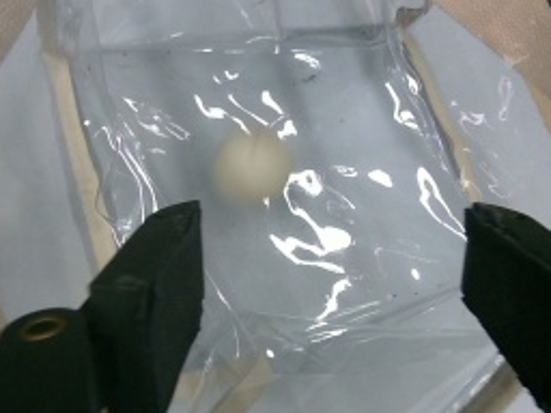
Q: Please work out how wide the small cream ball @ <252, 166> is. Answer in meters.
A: About 0.047 meters.
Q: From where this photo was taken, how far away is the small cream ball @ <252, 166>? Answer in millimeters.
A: About 290 millimeters.
